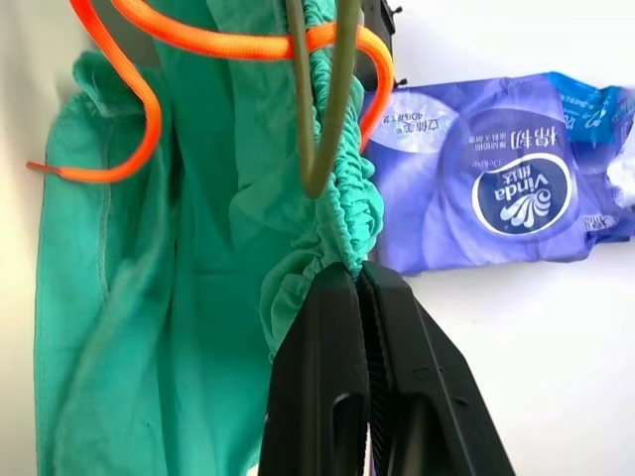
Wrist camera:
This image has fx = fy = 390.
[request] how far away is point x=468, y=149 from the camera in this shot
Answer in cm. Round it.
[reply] 50
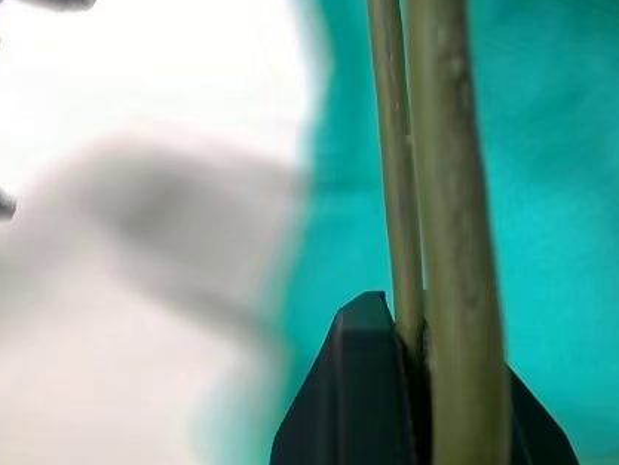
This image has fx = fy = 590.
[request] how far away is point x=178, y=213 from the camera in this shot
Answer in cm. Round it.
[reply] 32
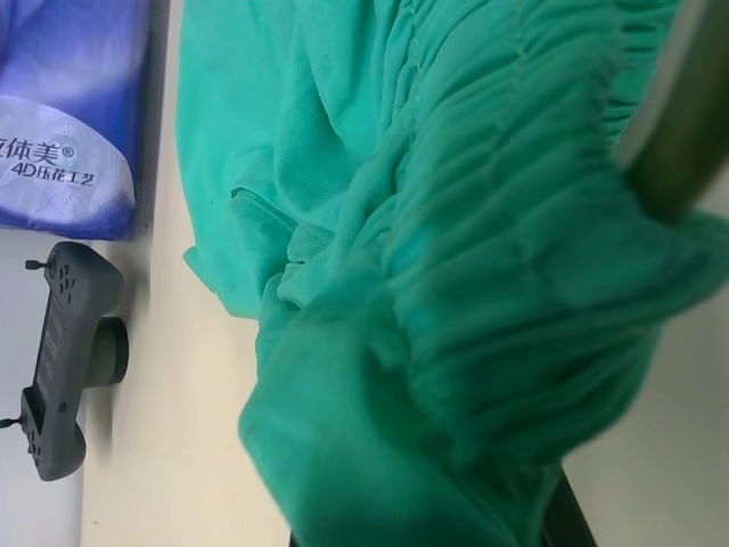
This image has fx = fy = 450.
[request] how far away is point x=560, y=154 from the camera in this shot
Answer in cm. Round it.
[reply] 8
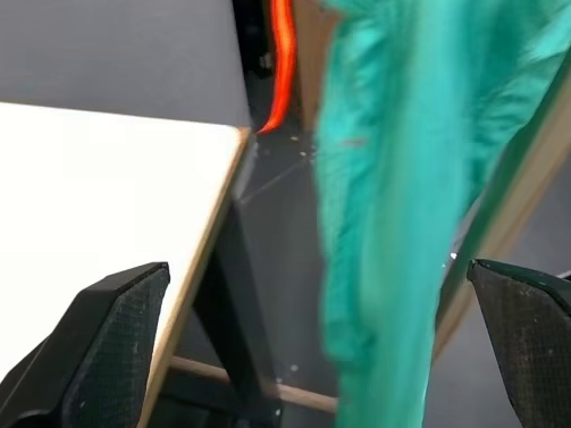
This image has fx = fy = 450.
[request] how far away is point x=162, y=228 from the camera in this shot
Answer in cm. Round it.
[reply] 27
